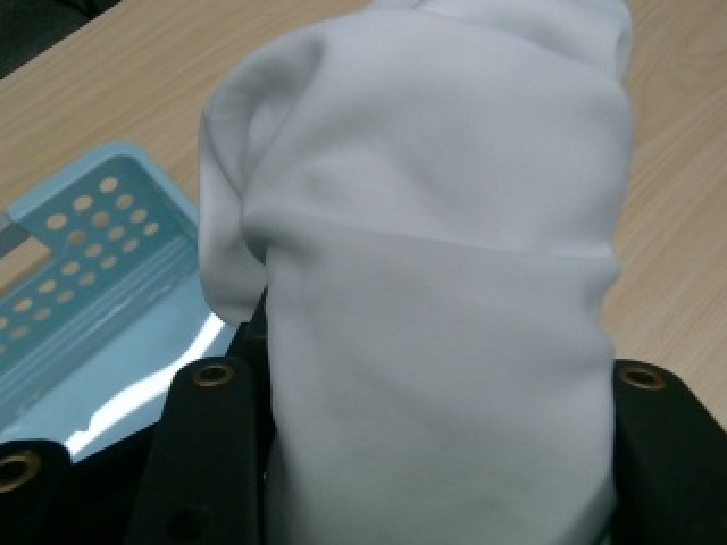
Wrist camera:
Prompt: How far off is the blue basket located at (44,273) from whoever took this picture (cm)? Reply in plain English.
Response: The blue basket located at (44,273) appears at a camera distance of 25.2cm.

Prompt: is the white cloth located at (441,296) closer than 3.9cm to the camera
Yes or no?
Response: no

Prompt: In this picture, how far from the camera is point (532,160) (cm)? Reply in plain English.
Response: The camera sees point (532,160) at a depth of 6.5cm.

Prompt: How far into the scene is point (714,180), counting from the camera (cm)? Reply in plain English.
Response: The camera is separated from point (714,180) by 31.2cm.

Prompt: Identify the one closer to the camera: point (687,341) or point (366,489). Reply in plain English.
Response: Weighing point (687,341) against point (366,489) for camera distance, the nearer is point (366,489).

